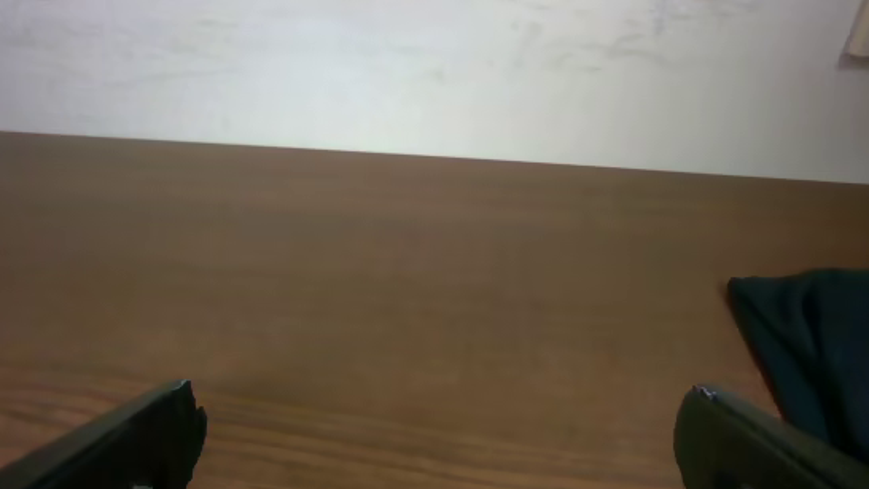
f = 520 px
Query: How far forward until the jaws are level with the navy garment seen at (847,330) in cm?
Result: roughly 21.4 cm
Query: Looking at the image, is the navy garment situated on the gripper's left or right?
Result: right
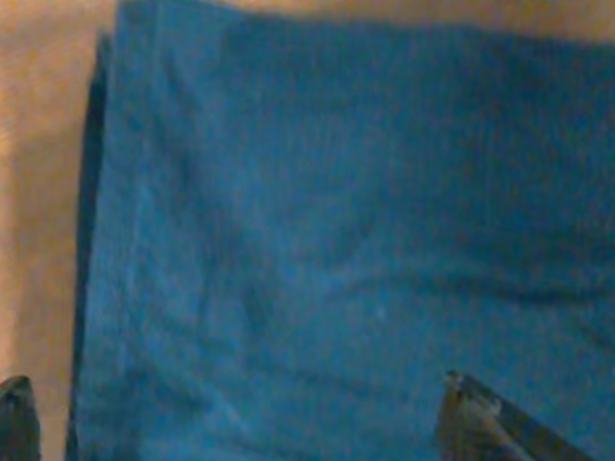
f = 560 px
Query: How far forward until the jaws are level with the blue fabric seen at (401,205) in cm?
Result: roughly 13.1 cm
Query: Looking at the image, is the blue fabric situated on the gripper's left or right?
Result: right
